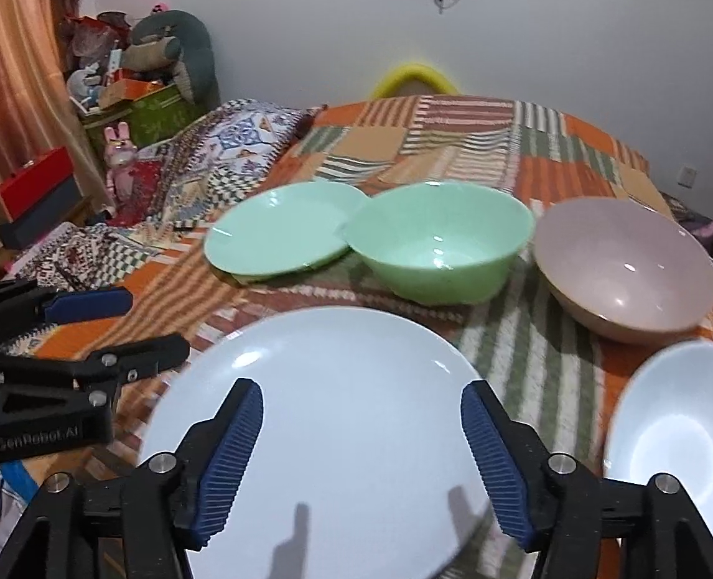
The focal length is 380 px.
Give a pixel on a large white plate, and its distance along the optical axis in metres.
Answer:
(327, 442), 0.201 metres

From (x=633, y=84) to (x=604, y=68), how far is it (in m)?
0.143

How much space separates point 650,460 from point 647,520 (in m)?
0.164

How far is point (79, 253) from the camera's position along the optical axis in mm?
650

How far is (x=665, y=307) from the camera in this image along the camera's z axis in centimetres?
22.8

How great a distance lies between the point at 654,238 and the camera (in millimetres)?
254

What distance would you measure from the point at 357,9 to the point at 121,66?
1.064 m

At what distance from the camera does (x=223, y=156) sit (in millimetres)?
731

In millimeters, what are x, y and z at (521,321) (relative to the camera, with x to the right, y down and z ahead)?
(120, 23, 264)

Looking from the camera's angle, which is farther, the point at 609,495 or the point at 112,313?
the point at 112,313

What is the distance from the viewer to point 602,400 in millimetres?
199

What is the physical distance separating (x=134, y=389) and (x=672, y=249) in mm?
455

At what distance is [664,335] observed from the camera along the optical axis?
0.593 ft

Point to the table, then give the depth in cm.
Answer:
[501, 131], 62.3 cm

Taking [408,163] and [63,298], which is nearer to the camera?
[63,298]

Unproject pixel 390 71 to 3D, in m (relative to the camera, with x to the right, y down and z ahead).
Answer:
(0.134, -0.877, 1.366)

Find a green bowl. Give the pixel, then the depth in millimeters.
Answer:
(439, 243), 335 millimeters

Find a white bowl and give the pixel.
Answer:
(700, 454)

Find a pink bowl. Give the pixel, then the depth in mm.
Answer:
(626, 268), 273 mm

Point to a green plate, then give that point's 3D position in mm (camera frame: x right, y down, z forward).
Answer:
(277, 237), at (-86, -57, 414)

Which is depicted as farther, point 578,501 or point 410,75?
point 410,75

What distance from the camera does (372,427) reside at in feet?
0.668

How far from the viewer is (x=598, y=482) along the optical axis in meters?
0.063
